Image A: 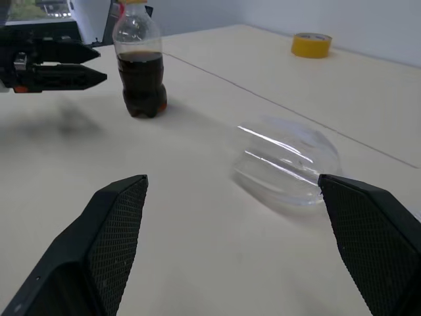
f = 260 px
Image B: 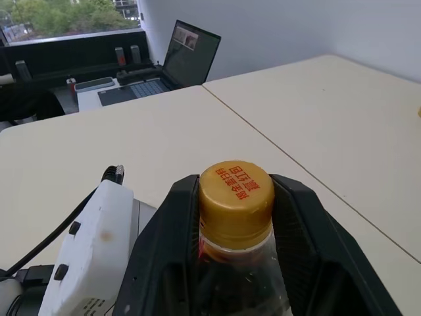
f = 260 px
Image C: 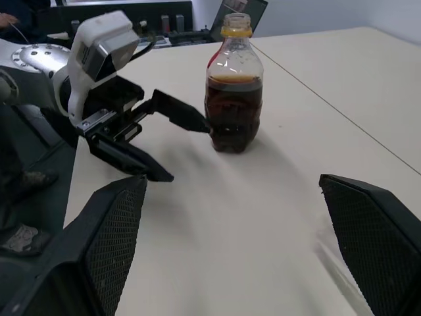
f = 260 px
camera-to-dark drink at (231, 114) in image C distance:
299 millimeters.
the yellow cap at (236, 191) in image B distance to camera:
86 millimeters.
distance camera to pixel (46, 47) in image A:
306 millimeters.
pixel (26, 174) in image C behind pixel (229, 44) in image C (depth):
860 millimeters.
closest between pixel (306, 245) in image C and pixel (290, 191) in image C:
Pixel (306, 245) in image C.
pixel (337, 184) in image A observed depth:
91 millimeters.
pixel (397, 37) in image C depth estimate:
672 millimeters.
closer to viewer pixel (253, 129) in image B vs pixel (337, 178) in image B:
Pixel (337, 178) in image B.
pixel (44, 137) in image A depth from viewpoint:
318 millimeters.
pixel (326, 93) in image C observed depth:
453 millimeters.
